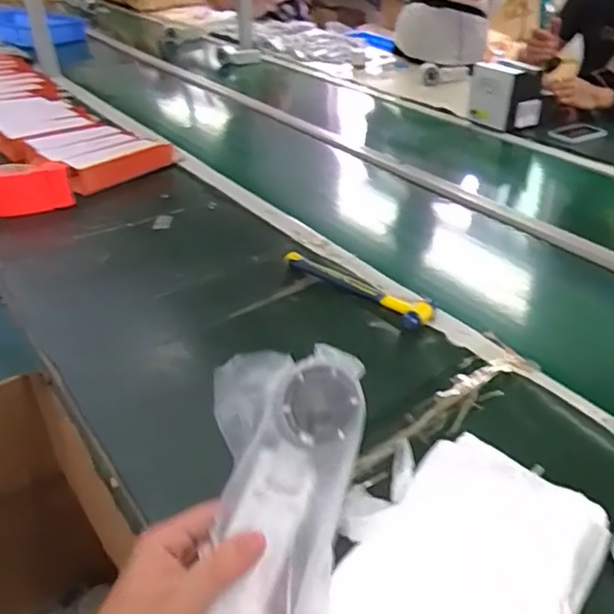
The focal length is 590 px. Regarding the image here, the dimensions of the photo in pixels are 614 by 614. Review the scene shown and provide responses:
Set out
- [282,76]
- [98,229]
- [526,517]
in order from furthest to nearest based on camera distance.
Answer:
1. [282,76]
2. [98,229]
3. [526,517]

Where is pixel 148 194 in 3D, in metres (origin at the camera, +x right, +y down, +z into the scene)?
(-0.296, -0.215, 1.140)

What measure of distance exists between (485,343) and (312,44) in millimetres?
1667

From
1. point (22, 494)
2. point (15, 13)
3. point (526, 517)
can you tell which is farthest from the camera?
point (15, 13)

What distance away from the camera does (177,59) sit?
2.399m

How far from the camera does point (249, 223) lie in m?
1.009

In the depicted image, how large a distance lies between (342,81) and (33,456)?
1.444 m

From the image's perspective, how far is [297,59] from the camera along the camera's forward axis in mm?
1970

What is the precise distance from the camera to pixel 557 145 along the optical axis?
1348 mm

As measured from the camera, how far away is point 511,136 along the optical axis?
1.361m

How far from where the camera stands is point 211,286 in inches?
33.84

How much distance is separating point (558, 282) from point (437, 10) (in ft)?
3.417

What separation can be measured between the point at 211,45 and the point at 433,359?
2028mm

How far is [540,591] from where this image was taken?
434 millimetres

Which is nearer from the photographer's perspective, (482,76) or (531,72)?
(531,72)

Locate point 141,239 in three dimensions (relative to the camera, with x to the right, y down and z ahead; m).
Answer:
(-0.263, -0.110, 0.970)

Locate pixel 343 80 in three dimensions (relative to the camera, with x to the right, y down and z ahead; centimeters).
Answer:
(12.0, -74.3, 189.5)

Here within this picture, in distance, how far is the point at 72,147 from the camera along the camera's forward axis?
3.884ft

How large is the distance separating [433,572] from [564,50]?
1.718m

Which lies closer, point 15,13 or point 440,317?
point 440,317

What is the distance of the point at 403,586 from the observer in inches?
17.43

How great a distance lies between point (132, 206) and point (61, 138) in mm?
290
